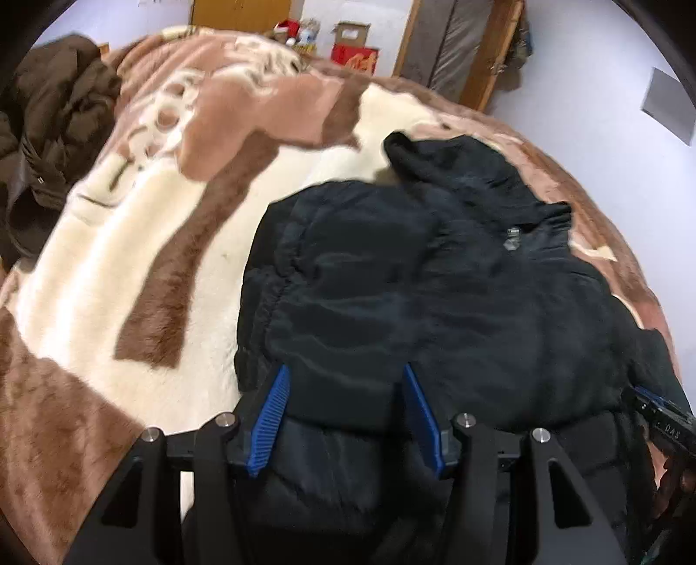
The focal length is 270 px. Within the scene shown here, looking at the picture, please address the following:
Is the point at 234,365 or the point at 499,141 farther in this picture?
the point at 499,141

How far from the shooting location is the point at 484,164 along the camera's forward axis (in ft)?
1.218

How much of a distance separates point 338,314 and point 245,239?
0.143 metres

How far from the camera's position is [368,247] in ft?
0.523

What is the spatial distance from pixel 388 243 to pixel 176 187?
275 millimetres

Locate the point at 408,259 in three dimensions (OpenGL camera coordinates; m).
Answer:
(0.040, 0.023, -0.161)

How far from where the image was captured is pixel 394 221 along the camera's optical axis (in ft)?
0.548

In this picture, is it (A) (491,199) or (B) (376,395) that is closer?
(B) (376,395)

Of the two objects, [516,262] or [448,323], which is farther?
[516,262]

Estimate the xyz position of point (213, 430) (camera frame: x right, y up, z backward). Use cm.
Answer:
(-4.0, -4.1, -6.7)

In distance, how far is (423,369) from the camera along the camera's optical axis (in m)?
0.107

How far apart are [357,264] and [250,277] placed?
0.069 metres

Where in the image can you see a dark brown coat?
(48, 144)

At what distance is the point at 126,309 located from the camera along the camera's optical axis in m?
0.175

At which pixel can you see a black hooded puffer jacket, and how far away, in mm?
[426, 278], 161 mm

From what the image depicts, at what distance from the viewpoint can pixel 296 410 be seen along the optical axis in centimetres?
13.1

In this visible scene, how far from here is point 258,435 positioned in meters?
0.071

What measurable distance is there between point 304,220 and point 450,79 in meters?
3.228

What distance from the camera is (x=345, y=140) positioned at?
364 mm
